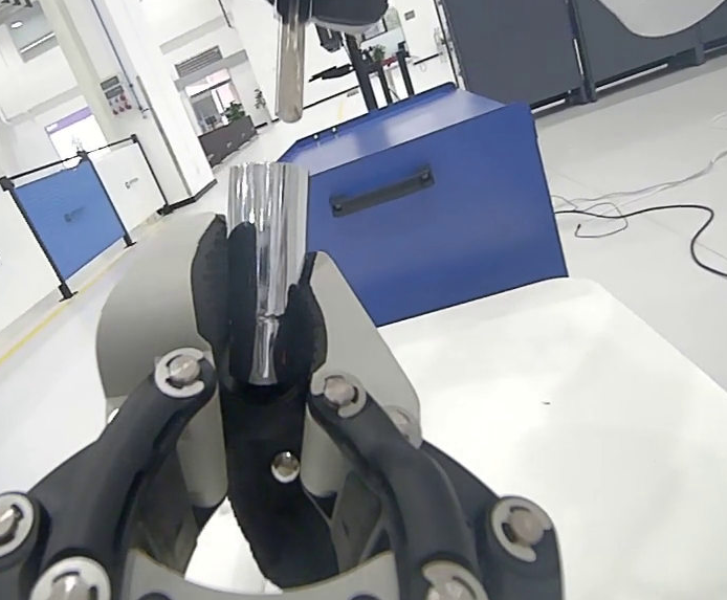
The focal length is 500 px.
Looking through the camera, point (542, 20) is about 390.5 centimetres away.
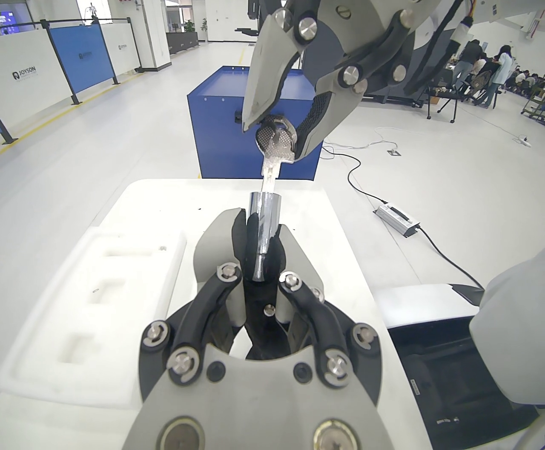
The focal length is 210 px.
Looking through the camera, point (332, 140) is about 241.3 centimetres away.
